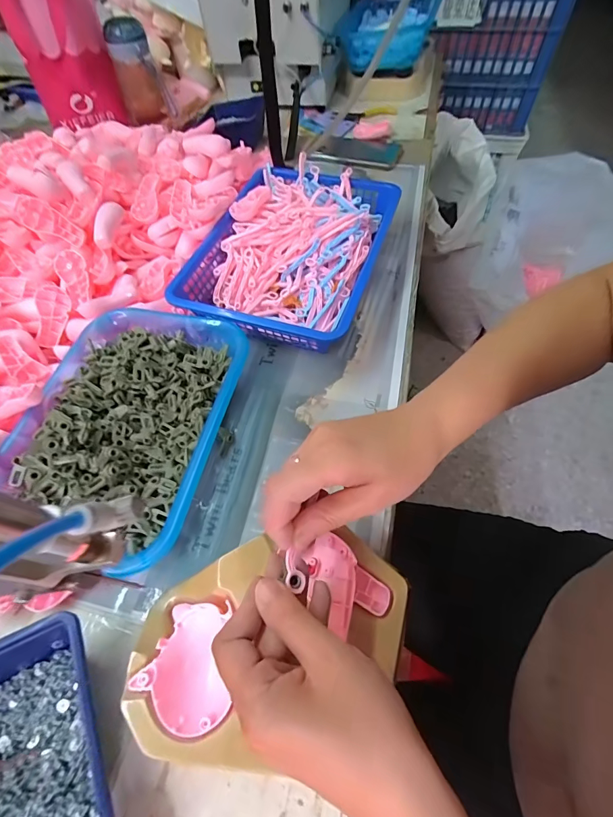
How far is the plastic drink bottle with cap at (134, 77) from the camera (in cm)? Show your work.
Endpoints: (117, 16), (150, 124)
Physical size ≈ 20.3 cm
Apparent size = √((150 − 117)² + (124 − 16)²) = 113 px
Focal length ≈ 380 px
Distance = focal length × physical size / apparent size = 380 × 20.3 / 113 = 68.3 cm
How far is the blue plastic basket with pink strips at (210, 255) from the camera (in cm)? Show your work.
Endpoints: (364, 178), (299, 347)
Physical size ≈ 23.2 cm
Apparent size = √((364 − 299)² + (347 − 178)²) = 181 px
Distance = focal length × physical size / apparent size = 380 × 23.2 / 181 = 48.7 cm
